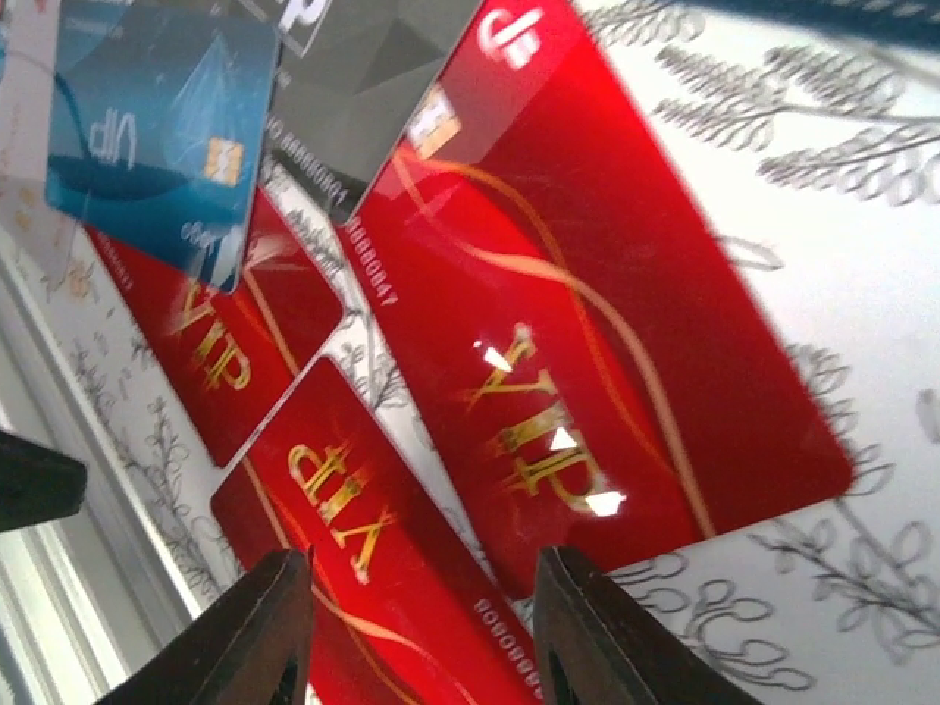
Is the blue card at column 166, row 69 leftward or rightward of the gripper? left
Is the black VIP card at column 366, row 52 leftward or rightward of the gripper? left
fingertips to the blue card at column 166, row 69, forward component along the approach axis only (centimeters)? 8.0 cm
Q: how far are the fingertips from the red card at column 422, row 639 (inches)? 0.9 in
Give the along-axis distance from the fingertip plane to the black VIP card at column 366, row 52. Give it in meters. 0.049 m
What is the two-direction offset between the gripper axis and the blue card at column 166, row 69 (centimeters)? 6.0 cm to the left, 7.0 cm up
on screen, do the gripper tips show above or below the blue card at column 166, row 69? below
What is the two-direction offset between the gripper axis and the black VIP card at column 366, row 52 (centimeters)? 1.2 cm to the left, 7.3 cm up
